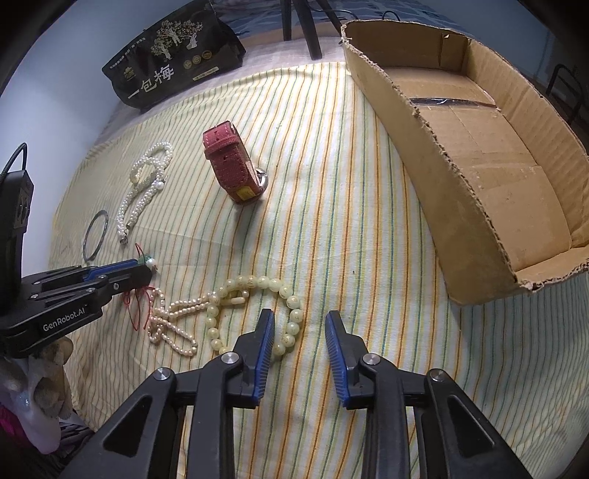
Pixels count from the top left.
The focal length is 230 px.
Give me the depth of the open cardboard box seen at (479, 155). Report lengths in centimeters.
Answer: 12 centimeters
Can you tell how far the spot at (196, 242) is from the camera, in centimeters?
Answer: 16 centimeters
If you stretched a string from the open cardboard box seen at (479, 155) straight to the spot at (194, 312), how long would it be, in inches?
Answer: 10 inches
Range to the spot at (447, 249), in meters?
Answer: 0.10 meters
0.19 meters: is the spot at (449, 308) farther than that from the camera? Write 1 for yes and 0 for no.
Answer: 0
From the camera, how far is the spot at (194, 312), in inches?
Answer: 6 inches
